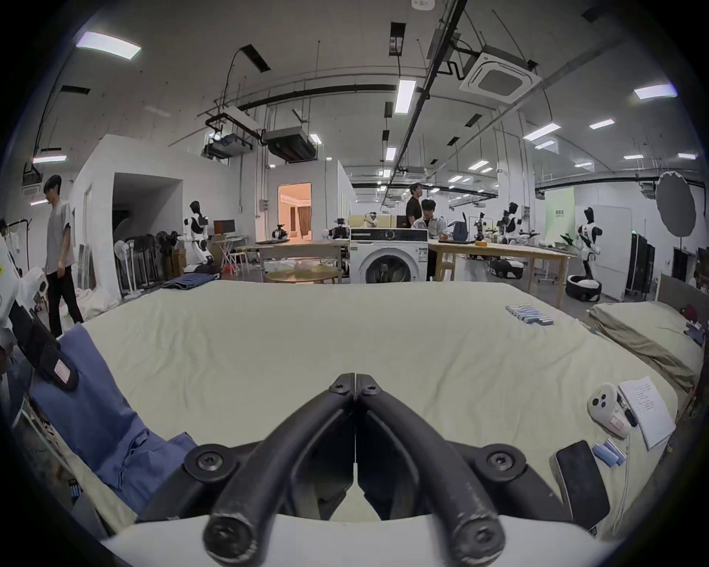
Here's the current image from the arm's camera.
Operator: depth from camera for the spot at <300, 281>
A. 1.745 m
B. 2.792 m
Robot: A
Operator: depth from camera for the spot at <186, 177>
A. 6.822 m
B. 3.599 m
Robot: B
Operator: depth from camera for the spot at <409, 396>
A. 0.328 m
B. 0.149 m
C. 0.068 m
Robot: A
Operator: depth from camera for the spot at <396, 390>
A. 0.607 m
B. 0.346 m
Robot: B
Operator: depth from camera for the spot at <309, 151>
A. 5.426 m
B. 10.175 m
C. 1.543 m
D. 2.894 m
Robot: A
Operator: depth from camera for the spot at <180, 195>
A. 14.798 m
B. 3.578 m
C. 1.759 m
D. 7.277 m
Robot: B
